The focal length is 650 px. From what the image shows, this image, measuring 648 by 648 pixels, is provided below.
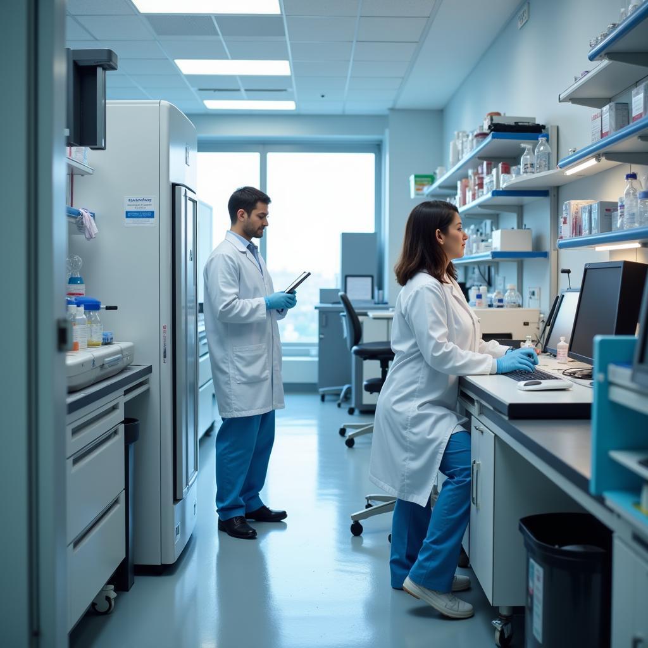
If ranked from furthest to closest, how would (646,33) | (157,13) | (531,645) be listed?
(157,13) → (646,33) → (531,645)

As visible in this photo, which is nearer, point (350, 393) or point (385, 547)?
point (385, 547)

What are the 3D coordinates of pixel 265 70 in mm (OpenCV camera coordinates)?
(-464, -2010, 5184)

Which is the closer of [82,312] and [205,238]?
[82,312]

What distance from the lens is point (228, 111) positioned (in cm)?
641

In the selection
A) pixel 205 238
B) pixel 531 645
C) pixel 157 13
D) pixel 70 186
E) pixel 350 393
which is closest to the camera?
pixel 531 645

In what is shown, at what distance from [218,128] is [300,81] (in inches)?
55.6

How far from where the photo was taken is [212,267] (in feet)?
9.08

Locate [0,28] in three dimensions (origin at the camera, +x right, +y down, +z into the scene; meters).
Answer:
(-0.65, -0.59, 1.31)

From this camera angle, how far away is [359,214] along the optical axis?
697 centimetres

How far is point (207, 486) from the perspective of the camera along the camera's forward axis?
3.54 metres

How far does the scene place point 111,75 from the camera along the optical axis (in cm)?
529

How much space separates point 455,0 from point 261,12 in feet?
3.86

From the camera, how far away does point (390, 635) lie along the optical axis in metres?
1.99

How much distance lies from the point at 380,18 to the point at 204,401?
276 cm

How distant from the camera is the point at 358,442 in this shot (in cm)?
452

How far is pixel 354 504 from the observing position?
10.5 ft

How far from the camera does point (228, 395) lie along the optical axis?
108 inches

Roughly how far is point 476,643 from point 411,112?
5317 mm

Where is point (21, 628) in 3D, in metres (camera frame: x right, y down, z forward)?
(-0.63, 0.63, 1.35)

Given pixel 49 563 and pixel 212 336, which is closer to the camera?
pixel 49 563

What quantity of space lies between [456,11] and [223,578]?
347 centimetres

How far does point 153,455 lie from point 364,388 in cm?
199
